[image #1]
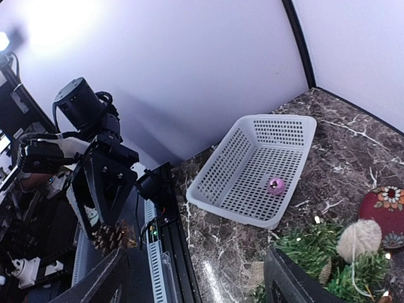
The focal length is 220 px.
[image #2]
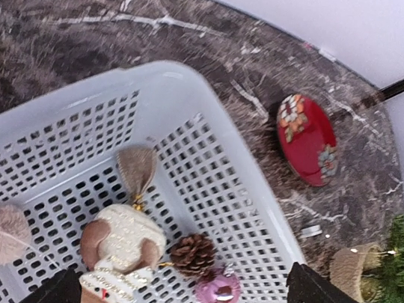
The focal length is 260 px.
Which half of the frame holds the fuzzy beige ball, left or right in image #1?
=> right
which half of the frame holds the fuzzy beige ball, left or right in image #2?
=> left
